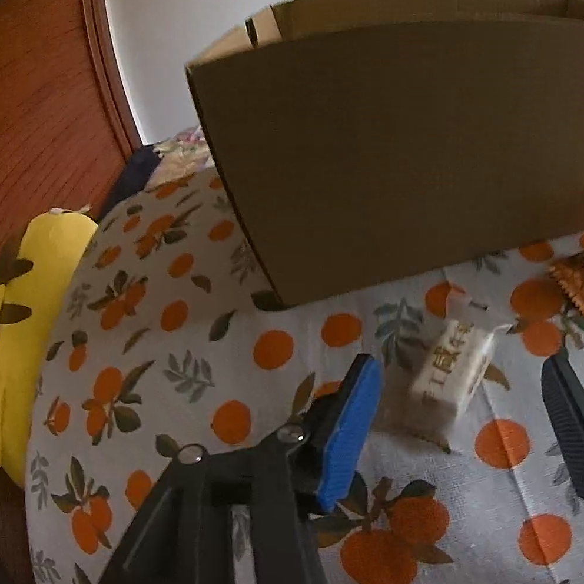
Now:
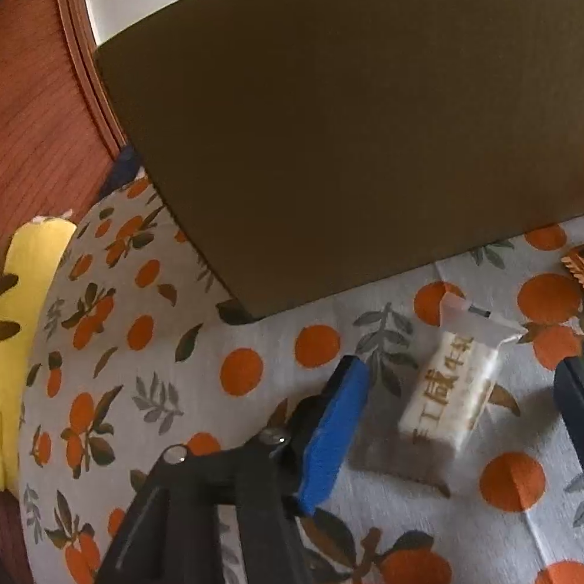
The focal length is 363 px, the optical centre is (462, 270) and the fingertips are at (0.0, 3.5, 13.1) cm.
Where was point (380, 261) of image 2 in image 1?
[398, 263]
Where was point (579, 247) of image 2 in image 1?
[563, 259]
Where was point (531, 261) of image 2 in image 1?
[522, 269]
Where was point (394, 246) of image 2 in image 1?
[411, 251]
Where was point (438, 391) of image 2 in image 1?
[444, 363]
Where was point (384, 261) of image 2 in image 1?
[402, 264]
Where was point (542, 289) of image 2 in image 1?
[531, 292]
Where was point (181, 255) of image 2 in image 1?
[214, 252]
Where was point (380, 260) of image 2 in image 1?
[398, 262]
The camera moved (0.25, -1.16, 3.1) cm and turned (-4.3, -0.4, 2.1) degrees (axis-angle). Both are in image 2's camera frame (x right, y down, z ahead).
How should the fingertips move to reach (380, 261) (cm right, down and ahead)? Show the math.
Match in image 1: (398, 263)
Lens distortion: small
Without the rotation = (398, 263) rotated by (4.3, 0.4, -2.1) degrees = (400, 238)
Shift in y = 238 - 261 = -23 px
Pixels from centre = 238 - 270 = -32 px
Depth = (focal length * move down - pixels from centre * move ahead) / shift = (363 * (-1.16) - (-32) * 3.1) / (-23) = (-421.08 - (-99.2)) / (-23) = -321.88 / (-23) = 14.0 cm
Right of the camera = (x - centre x) * depth / focal length = (380 - 462) * 14.0 / 363 = -3.2 cm
Down from the camera = (y - centre y) * depth / focal length = (261 - 270) * 14.0 / 363 = -0.3 cm
Offset = (right, down, depth) - fingertips = (-3.2, -0.3, 14.0) - (0.0, 3.5, 13.1) = (-3.2, -3.8, 0.9) cm
Between the fingers? no
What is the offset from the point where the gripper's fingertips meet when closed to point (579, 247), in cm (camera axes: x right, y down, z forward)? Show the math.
Match in image 1: (563, 259)
Lens distortion: small
Without the rotation = (563, 259) rotated by (4.3, 0.4, -2.1) degrees = (565, 228)
Shift in y = 228 - 247 = -19 px
Pixels from centre = 228 - 270 = -42 px
Depth = (focal length * move down - pixels from centre * move ahead) / shift = (363 * (-1.16) - (-42) * 3.1) / (-19) = (-421.08 - (-130.2)) / (-19) = -290.88 / (-19) = 15.3 cm
Right of the camera: about 5.1 cm
Down from the camera: about -1.0 cm
Offset = (right, down, depth) - fingertips = (5.1, -1.0, 15.3) - (0.0, 3.5, 13.1) = (5.1, -4.5, 2.2) cm
Between the fingers? no
